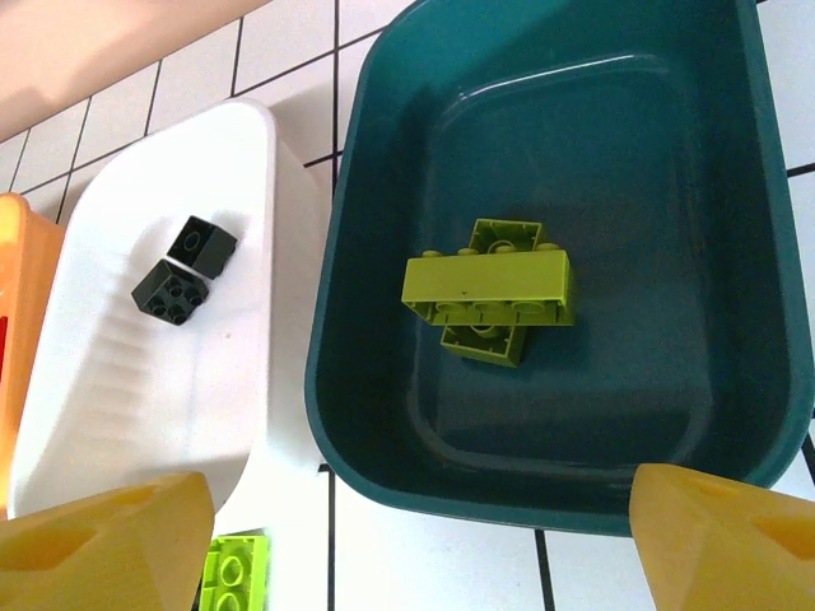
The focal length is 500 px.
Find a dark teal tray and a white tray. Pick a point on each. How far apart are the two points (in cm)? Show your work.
Dark teal tray: at (369, 420), depth ≈ 21.8 cm
White tray: at (140, 407), depth ≈ 31.7 cm
Offset in the image plane ≈ 15.4 cm
Depth offset = 31.7 - 21.8 = 9.9 cm
Total distance = √(offset in the image plane² + depth offset²) = √(15.4² + 9.9²) = 18.3 cm
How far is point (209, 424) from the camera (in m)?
0.295
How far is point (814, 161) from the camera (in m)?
0.211
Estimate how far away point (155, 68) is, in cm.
48.1
